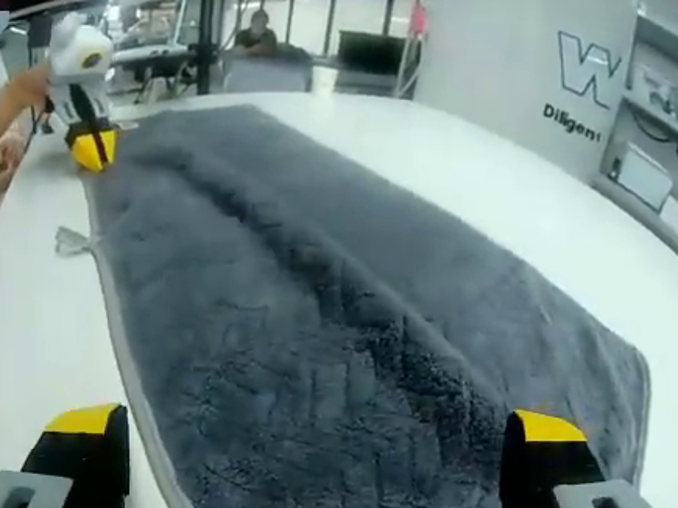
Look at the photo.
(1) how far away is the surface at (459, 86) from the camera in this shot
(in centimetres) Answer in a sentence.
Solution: The surface at (459, 86) has a depth from the camera of 247.4 cm.
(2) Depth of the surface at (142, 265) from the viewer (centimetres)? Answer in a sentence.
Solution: The range from the camera to the surface at (142, 265) is 18.4 cm.
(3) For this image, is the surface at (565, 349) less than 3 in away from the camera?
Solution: no
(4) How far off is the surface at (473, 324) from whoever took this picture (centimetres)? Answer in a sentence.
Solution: Measured from the camera, the surface at (473, 324) is 19.6 cm away.
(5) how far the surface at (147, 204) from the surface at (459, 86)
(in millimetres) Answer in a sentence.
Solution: From the surface at (147, 204) to the surface at (459, 86) it is 2904 mm.
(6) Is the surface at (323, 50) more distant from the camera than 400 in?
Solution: no
